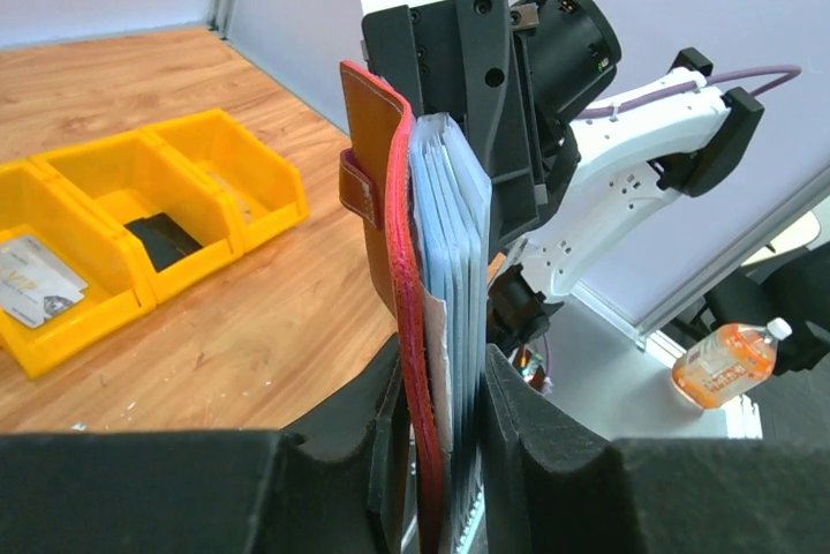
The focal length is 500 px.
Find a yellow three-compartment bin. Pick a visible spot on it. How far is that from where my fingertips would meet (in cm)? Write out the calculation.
Where the fingertips would meet: at (449, 344), depth ≈ 14.9 cm
Yellow three-compartment bin: at (189, 170), depth ≈ 56.2 cm
Forward = object depth − fingertip depth = 56.2 − 14.9 = 41.3 cm
Right of the fingertips ≈ -29.7 cm
Down from the fingertips ≈ -14.6 cm
Distance = √(forward² + right² + down²) = √(41.3² + (-29.7)² + (-14.6)²) = 52.9 cm
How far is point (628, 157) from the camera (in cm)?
42.3
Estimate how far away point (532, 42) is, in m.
0.28
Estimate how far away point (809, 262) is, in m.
2.38
